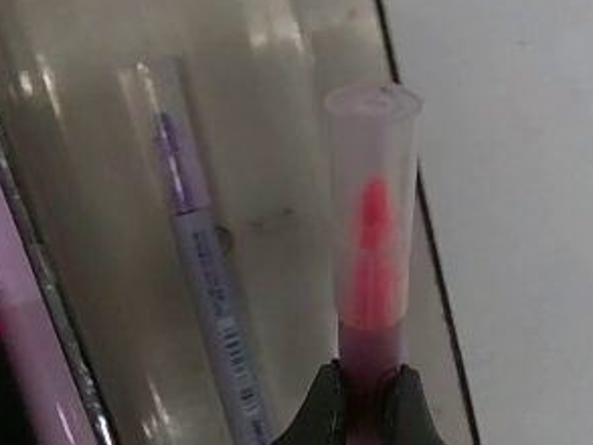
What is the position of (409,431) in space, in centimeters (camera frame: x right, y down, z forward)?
(1.5, 2.9, 10.5)

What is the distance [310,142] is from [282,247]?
0.031 meters

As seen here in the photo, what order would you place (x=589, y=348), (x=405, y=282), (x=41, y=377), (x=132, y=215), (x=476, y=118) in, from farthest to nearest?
(x=589, y=348)
(x=476, y=118)
(x=132, y=215)
(x=41, y=377)
(x=405, y=282)

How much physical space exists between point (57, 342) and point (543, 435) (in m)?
0.160

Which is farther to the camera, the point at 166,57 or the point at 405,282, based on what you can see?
the point at 166,57

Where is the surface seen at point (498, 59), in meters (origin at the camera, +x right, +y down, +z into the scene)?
(0.061, -0.049, 0.238)

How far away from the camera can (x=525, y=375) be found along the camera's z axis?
0.254m

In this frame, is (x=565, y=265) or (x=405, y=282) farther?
(x=565, y=265)

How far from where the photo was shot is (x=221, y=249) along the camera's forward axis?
0.723 feet

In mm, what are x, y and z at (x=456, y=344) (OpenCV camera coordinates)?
(51, 39, 247)

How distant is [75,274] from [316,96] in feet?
0.262

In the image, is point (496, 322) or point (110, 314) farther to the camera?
point (496, 322)

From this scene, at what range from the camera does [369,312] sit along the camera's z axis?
0.127 metres

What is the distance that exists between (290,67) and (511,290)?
0.098m

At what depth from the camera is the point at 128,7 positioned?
210 millimetres

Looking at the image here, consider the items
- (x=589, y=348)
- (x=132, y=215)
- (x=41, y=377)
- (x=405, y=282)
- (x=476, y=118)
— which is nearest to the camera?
(x=405, y=282)

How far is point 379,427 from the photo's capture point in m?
0.107

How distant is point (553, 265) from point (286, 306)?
0.090 metres

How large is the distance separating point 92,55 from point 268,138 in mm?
49

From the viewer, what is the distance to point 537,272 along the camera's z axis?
250 mm

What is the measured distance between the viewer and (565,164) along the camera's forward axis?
0.248 meters

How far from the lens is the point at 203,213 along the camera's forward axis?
21.7 cm

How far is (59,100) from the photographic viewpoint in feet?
0.683
